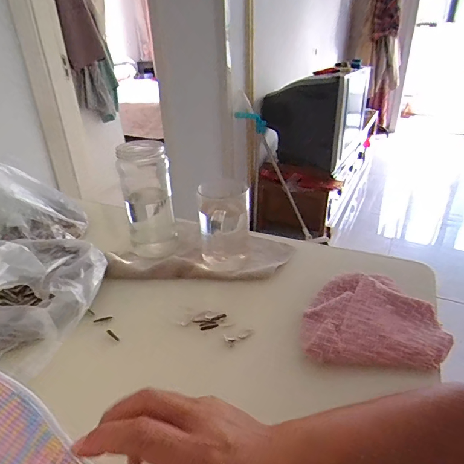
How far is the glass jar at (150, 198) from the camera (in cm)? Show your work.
Edge pixels: (139, 140), (154, 258)
Actual size ≈ 19.9 cm
Size in pixels = sqrt((154 - 139)^2 + (258 - 140)^2) = 119 px
Focal length ≈ 360 px
Depth = focal length * actual size / size in pixels = 360 * 19.9 / 119 = 60.2 cm
